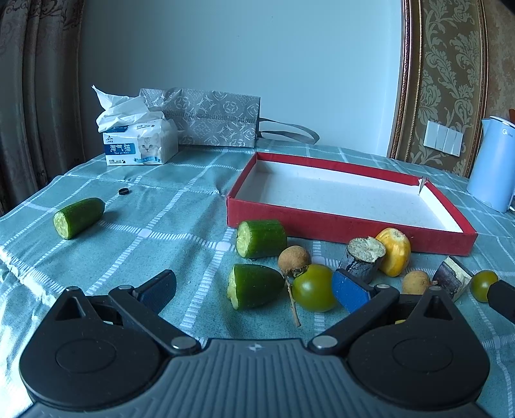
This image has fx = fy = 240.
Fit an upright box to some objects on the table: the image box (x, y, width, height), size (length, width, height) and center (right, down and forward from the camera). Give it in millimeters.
- green cucumber piece: [227, 264, 58, 46]; [39, 21, 31]; [-1, 57, 162] mm

